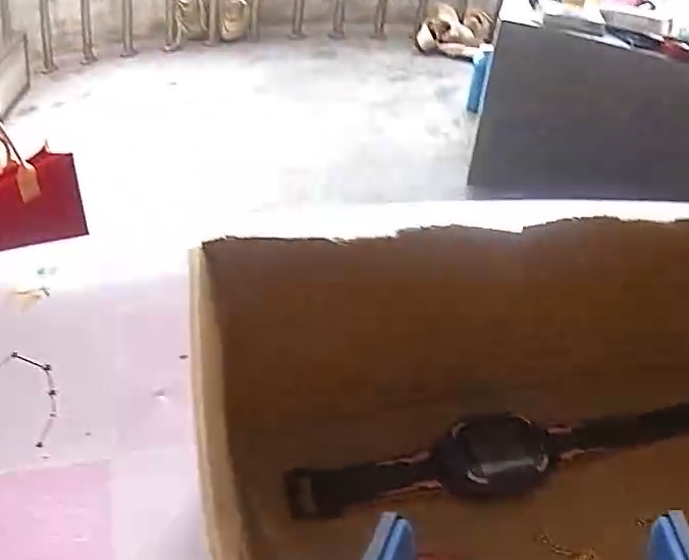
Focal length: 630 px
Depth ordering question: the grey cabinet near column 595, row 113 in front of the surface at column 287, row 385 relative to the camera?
no
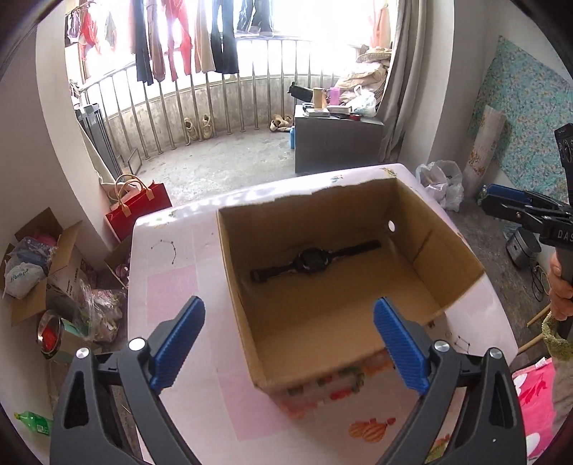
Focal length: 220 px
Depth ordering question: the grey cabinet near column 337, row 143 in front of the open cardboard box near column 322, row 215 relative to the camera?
no
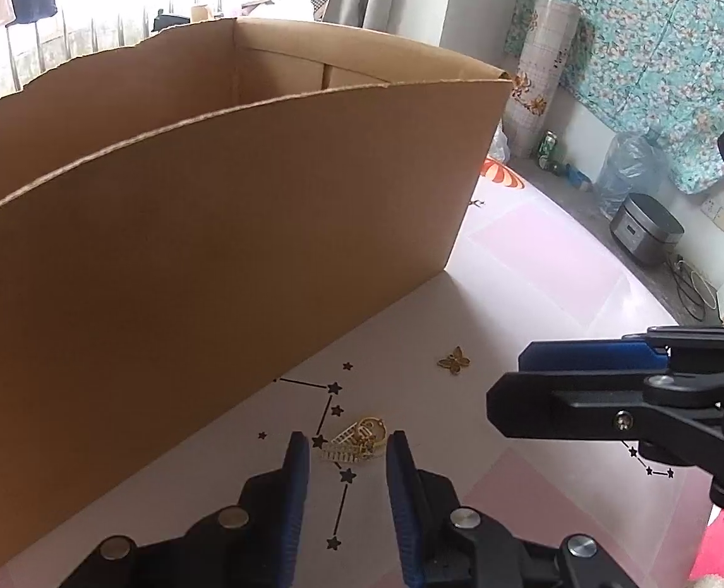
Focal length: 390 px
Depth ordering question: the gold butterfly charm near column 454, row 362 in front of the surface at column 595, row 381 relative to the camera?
no
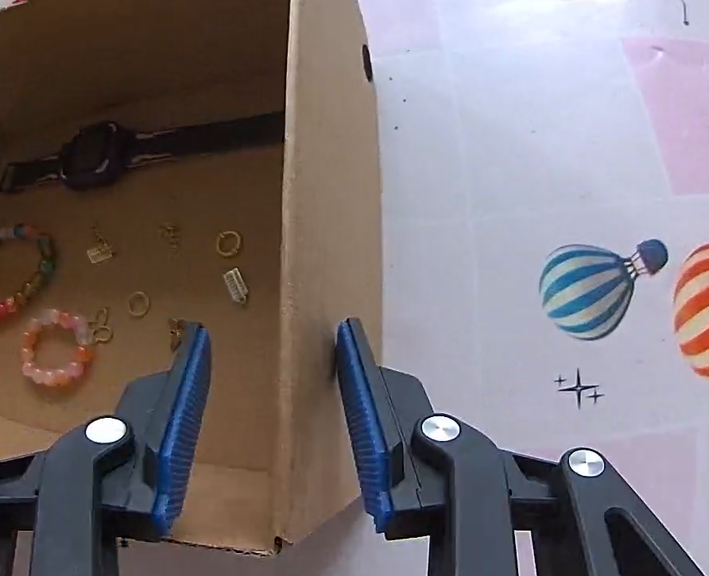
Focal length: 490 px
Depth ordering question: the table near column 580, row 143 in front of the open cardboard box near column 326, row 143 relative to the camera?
no
